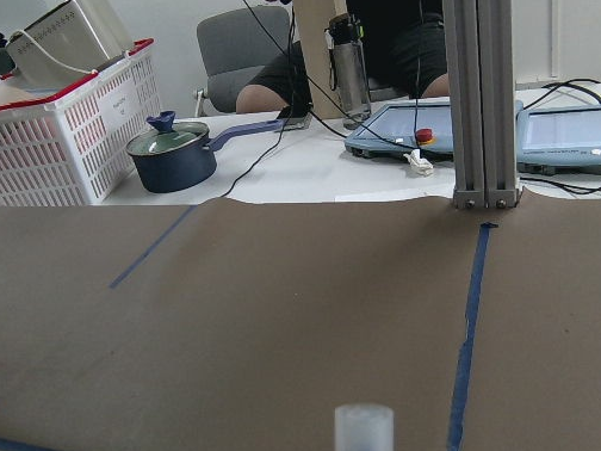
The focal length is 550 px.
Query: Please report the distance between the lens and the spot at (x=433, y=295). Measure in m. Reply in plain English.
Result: The camera is separated from the spot at (x=433, y=295) by 0.506 m.
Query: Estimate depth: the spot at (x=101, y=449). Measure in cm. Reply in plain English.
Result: The camera is separated from the spot at (x=101, y=449) by 43.1 cm.
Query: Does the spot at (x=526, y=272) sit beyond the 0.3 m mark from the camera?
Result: yes
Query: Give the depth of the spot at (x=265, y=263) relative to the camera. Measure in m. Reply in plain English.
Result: Measured from the camera, the spot at (x=265, y=263) is 0.618 m away.
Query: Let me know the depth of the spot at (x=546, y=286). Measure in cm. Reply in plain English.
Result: The estimated depth of the spot at (x=546, y=286) from the camera is 48.2 cm.
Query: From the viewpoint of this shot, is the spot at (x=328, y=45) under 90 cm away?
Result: no
